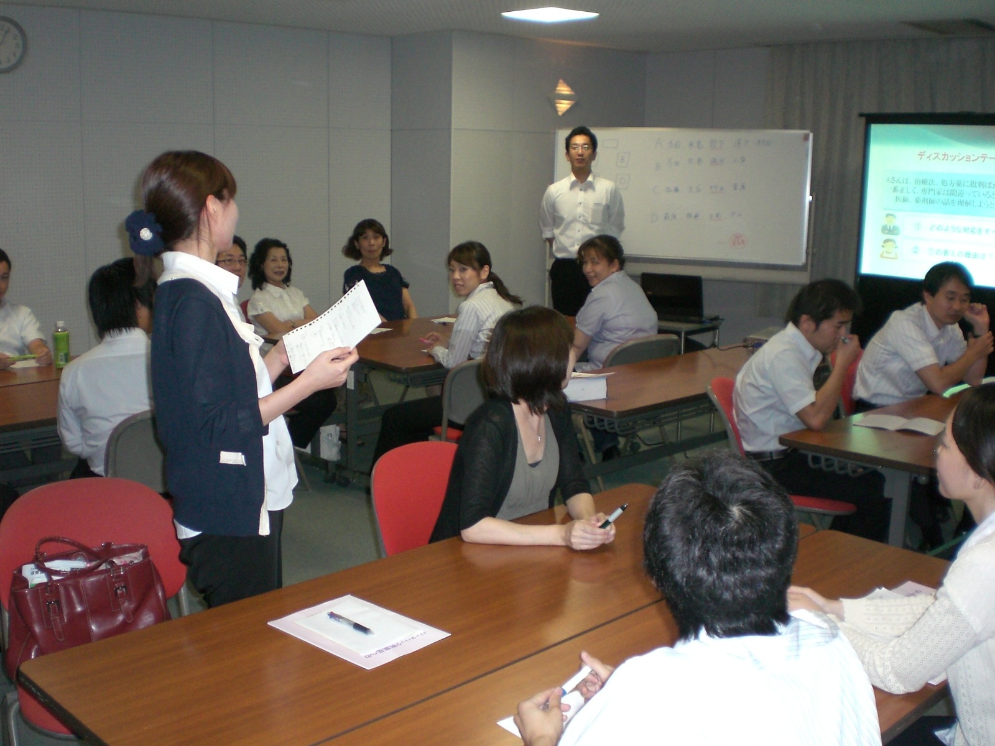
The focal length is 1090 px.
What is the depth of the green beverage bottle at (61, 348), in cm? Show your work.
Edges: (60, 320), (61, 368)
Real size ≈ 21.2 cm
Apparent size = √((61 - 60)² + (368 - 320)²) = 48 px
Distance = focal length · real size / apparent size = 1090 · 21.2 / 48 = 481.4 cm
